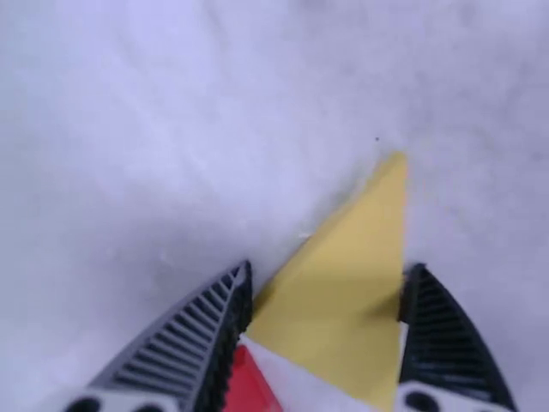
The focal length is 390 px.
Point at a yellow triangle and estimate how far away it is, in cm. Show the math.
Pixel: (324, 315)
Endpoints: (275, 277), (400, 282)
Size in pixels = √((400 − 275)² + (282 − 277)²) = 125 px
True size ≈ 3.7 cm
Distance = focal length × true size ÷ size in pixels = 390 × 3.7 ÷ 125 = 11.5 cm
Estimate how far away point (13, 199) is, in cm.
10.2
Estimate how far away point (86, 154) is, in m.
0.10
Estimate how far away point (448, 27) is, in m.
0.08
